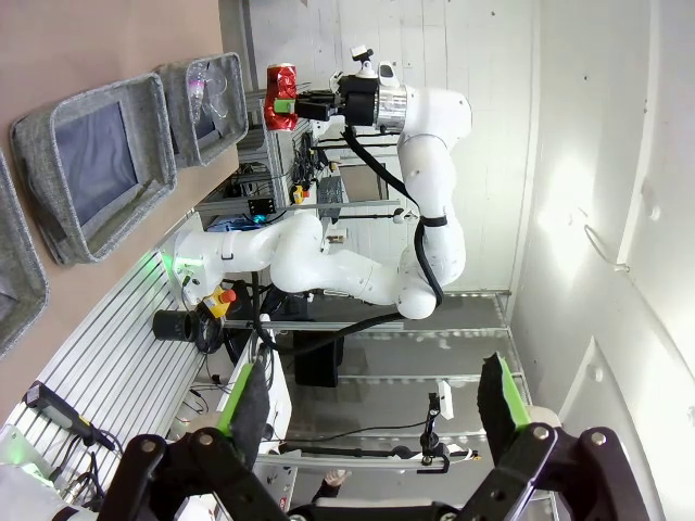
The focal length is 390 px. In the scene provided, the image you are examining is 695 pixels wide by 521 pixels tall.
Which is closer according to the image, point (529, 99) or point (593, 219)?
point (593, 219)

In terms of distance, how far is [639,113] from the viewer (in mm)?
1528

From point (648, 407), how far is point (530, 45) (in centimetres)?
286.5

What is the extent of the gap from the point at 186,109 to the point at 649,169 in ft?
6.644

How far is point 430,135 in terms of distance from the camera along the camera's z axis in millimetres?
674

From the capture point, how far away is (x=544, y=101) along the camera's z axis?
9.247ft

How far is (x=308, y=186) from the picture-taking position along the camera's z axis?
239.4cm

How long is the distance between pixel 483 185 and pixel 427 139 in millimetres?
3033

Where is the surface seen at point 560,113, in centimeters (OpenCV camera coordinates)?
(156.7, -114.3, 252.0)

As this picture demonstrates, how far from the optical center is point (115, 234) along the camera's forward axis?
0.506 metres

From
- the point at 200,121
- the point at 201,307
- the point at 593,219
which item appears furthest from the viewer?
the point at 593,219

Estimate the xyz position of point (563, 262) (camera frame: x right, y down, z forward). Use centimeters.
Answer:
(159.0, -2.8, 268.5)

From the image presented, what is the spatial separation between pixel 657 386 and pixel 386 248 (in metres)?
2.698

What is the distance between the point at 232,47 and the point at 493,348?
3723mm

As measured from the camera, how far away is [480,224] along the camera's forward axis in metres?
3.661

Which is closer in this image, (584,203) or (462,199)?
(584,203)

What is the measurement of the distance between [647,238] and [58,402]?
7.636 feet

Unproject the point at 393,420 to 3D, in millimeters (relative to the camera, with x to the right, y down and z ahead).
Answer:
(349, 1294, 3117)

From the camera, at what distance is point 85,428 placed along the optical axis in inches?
23.02

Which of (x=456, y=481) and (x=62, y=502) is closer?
(x=62, y=502)

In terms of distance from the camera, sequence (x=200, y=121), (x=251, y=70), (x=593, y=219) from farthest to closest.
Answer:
1. (x=251, y=70)
2. (x=593, y=219)
3. (x=200, y=121)

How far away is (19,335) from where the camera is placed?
310mm

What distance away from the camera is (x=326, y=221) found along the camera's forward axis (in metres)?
2.710
